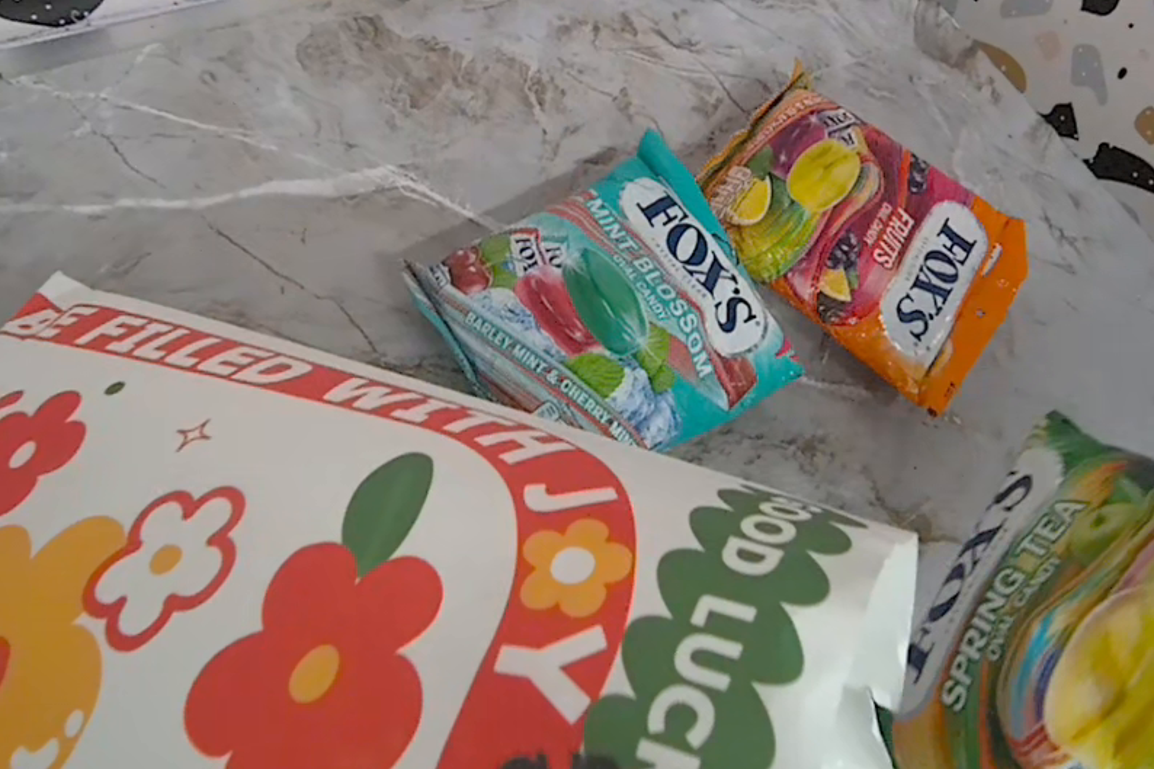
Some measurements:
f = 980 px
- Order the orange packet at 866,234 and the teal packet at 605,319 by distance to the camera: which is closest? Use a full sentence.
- When the orange packet at 866,234 and the teal packet at 605,319 are compared by distance to the camera, the closer is the teal packet.
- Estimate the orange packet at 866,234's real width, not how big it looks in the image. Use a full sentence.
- From the image, the width of the orange packet at 866,234 is estimated at 6.4in.
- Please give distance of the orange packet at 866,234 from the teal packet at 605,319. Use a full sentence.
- The teal packet at 605,319 lies at a distance from the orange packet at 866,234 of about 6.1in.
